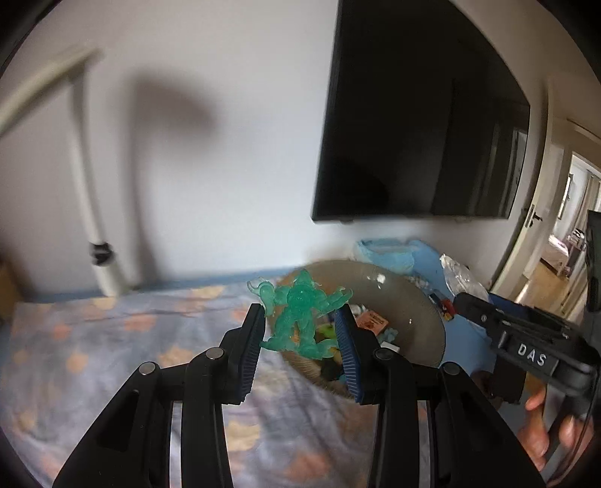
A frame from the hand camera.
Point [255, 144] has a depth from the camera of 33.9 centimeters.
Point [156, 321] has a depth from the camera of 30.5 centimeters.
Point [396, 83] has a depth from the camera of 25.4 centimeters.
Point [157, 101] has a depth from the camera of 24.2 centimeters.
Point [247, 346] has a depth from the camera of 8.4 centimeters.
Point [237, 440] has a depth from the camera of 19.1 centimeters.
